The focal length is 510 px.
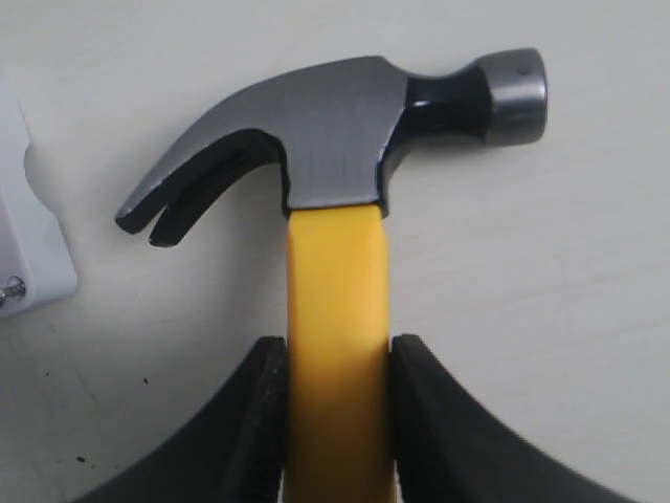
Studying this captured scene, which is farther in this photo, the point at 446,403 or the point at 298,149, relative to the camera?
the point at 298,149

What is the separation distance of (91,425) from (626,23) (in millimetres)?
220

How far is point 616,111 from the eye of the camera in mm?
138

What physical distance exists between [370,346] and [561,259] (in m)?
0.072

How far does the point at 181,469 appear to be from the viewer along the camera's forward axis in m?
0.068

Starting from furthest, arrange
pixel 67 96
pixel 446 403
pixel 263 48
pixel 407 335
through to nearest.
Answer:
pixel 67 96 → pixel 263 48 → pixel 407 335 → pixel 446 403

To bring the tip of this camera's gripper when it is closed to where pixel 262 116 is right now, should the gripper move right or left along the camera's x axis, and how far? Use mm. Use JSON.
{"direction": "left", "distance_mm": 19}

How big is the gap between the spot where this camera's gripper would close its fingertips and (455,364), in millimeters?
52

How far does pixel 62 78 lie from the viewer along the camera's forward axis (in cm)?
18.3

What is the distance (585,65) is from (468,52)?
0.101 ft

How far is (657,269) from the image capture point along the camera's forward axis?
5.51 inches

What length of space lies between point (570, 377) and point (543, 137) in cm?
6.9

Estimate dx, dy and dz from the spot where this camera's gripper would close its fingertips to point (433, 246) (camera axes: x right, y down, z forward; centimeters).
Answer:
(2.9, -2.9, 3.5)

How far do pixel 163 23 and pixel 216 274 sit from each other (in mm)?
84

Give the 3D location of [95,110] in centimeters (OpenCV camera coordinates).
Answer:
(-8.3, -4.2, 18.1)

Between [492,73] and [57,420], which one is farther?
[57,420]

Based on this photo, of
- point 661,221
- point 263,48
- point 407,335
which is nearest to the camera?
point 407,335

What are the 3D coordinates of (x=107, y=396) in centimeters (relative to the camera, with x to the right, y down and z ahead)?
(-8.4, 6.1, 19.4)

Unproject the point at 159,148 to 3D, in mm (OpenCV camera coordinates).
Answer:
(-59, -28, 176)

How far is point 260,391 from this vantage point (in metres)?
0.090

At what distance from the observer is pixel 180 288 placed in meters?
0.181

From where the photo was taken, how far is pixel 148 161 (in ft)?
0.584

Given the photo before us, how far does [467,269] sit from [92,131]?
0.445 ft

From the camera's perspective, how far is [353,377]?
0.105 meters

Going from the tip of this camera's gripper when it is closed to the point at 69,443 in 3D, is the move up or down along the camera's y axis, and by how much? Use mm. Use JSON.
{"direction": "down", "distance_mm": 48}

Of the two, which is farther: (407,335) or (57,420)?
(57,420)

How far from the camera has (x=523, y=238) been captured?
148 millimetres
